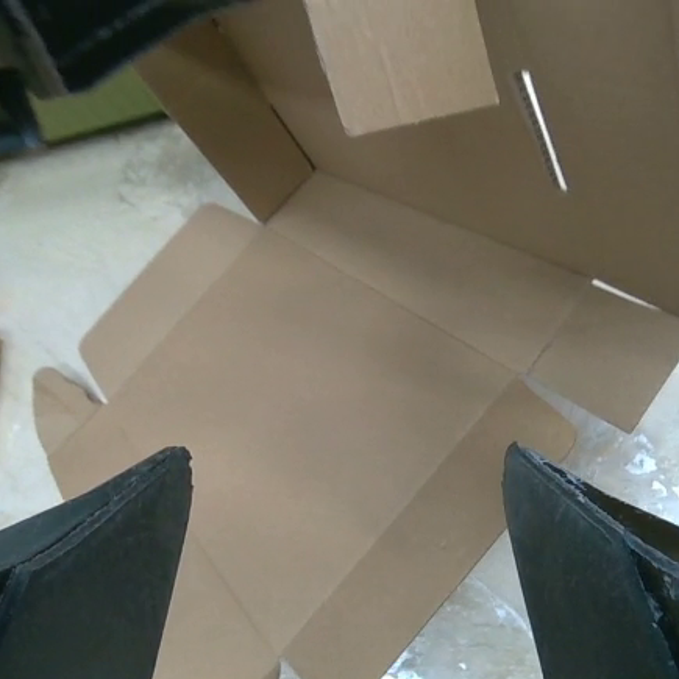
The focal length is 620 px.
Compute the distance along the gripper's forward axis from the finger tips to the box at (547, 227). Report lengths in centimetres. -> Around 16.9cm.
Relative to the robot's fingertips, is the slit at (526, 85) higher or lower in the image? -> Higher.
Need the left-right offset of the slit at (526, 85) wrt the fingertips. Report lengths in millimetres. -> Right: 64mm.
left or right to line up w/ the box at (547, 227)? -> Right.
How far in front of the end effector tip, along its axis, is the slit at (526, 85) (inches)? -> Around 5.4in.
